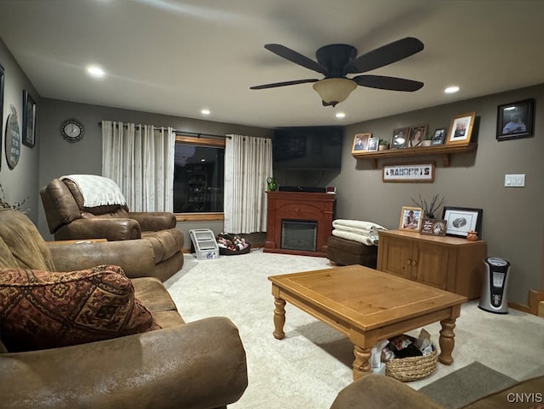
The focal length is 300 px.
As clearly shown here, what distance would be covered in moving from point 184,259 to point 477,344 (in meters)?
3.47

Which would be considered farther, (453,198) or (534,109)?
(453,198)

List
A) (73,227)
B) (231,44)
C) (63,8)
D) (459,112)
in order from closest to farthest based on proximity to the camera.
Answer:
(63,8), (231,44), (73,227), (459,112)

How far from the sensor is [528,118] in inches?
114

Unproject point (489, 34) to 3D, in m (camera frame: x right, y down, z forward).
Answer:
(1.43, -1.12, 1.98)

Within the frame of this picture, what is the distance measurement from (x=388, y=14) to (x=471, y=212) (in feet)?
8.18

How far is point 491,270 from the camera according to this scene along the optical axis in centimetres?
286

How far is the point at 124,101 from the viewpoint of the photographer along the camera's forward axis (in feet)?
12.7

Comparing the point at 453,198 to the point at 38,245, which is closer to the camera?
the point at 38,245

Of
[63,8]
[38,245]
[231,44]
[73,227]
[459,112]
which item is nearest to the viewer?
[38,245]

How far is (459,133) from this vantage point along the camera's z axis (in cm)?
338

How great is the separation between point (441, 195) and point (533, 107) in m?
1.23

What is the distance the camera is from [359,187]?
15.9 feet

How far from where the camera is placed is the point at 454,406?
1523 millimetres

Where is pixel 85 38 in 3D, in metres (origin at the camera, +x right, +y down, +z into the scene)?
(-1.35, -1.21, 2.19)

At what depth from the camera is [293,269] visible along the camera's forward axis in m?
4.09

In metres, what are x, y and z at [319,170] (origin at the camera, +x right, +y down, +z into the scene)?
(0.88, -0.62, 5.53)

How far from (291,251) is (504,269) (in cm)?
288

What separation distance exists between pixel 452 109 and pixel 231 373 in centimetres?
385

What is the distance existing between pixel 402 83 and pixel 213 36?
4.64 feet

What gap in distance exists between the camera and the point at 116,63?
2.63 m

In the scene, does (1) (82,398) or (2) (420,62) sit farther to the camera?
(2) (420,62)

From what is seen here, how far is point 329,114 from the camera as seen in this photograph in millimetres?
4286
